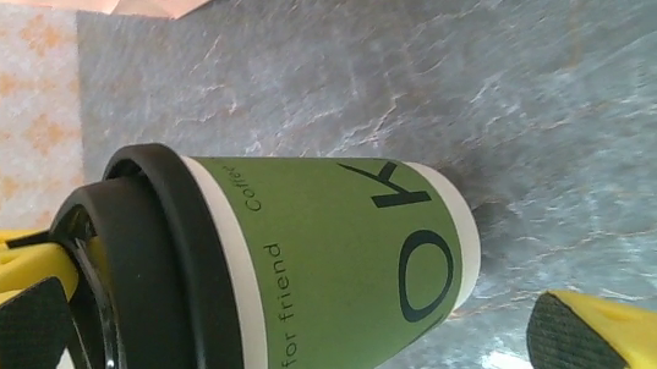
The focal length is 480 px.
Q: If the end effector travels 40mm straight along where it's pointed, does it stop short of the lidded cup at (323, 259)? Yes or no?
A: no
Q: How far across, left or right, is the lidded cup at (323, 259) from the jaws? Give it in millimeters.
A: 8mm to the right
